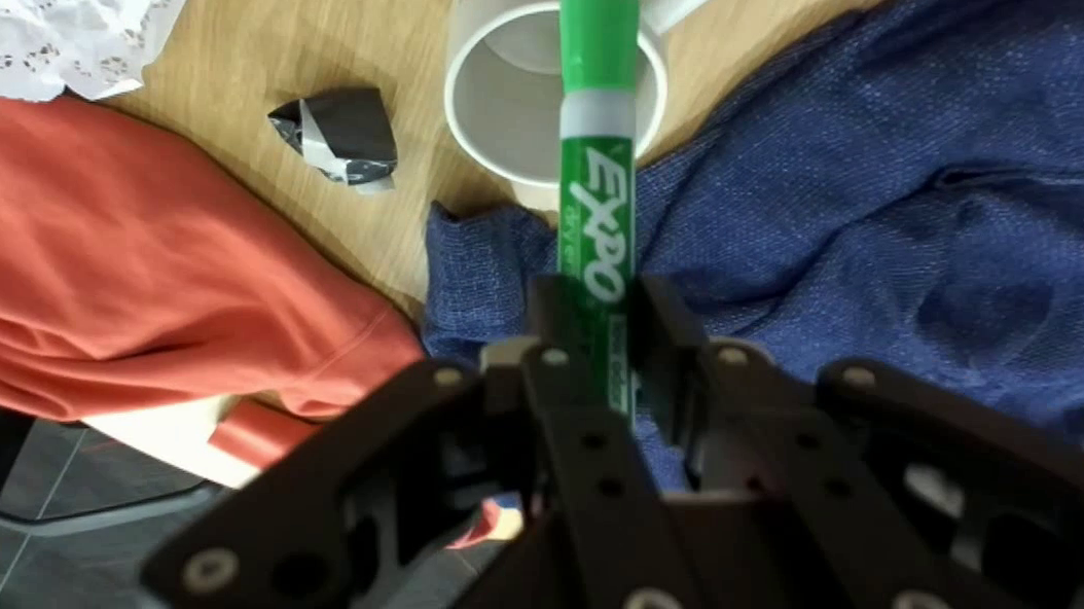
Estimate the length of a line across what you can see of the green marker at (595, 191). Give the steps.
Real span ≈ 1.6 cm
Opposite edges: (560, 191), (633, 191)
Span in pixels = 633 − 560 = 73 px
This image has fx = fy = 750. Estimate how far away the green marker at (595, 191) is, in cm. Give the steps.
Depth = focal length × real span / span in pixels = 750 × 1.6 / 73 = 16.4 cm
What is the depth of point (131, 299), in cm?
48.9
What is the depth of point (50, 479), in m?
2.508
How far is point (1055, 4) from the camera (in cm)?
34.7
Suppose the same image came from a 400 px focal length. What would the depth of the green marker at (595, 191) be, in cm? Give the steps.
Depth = focal length × real span / span in pixels = 400 × 1.6 / 73 = 8.8 cm
